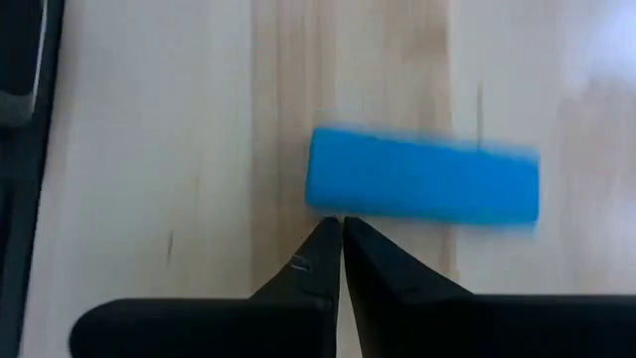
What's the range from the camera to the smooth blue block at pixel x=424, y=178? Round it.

10 cm

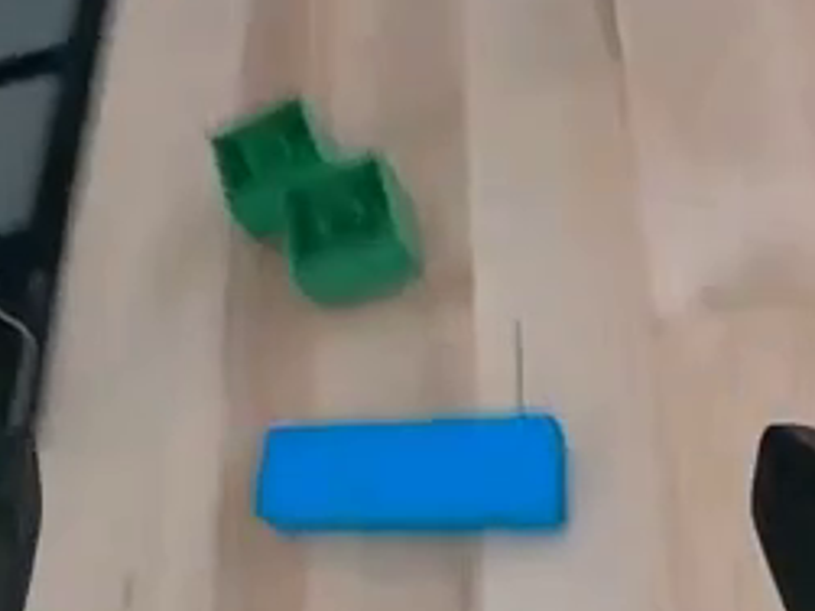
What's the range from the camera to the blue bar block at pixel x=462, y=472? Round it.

24 cm

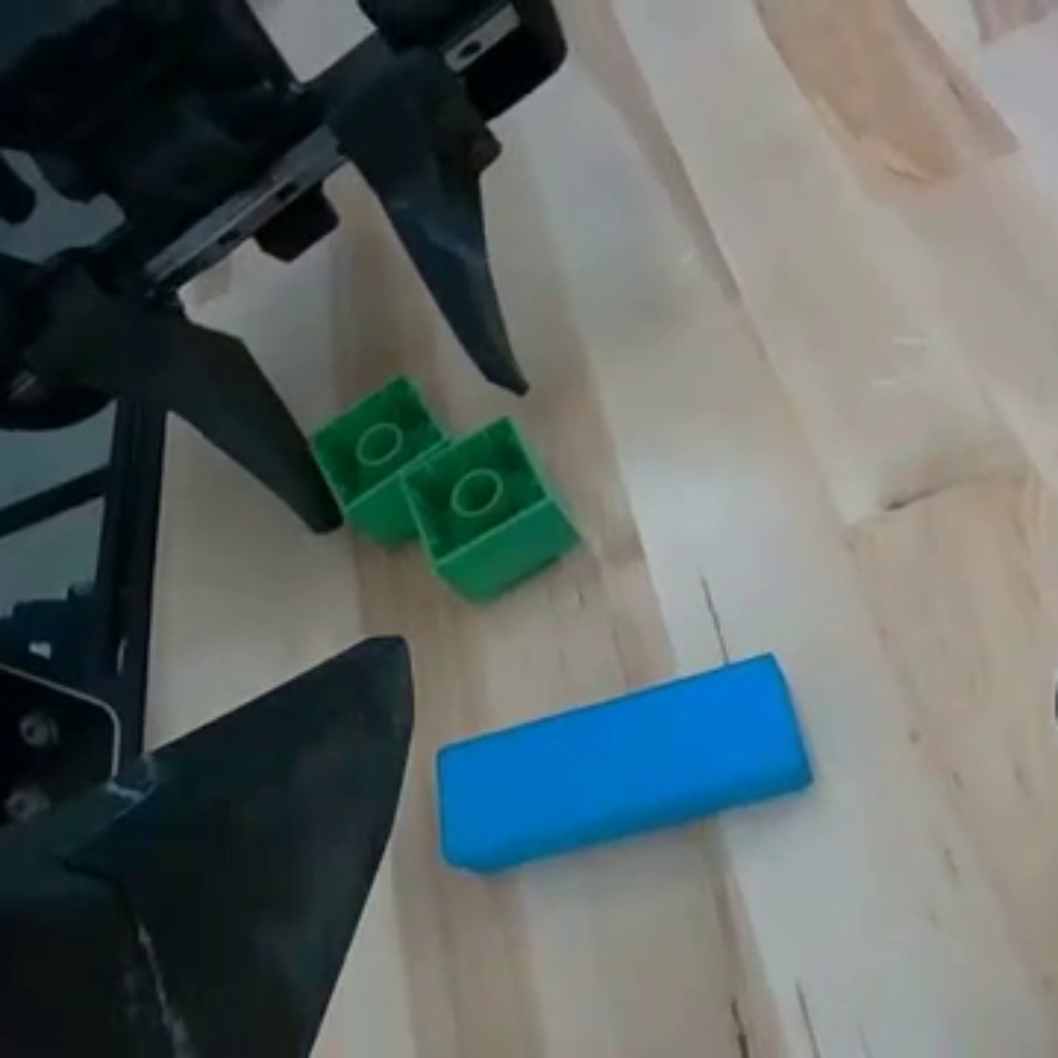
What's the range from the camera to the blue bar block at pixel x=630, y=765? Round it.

19 cm

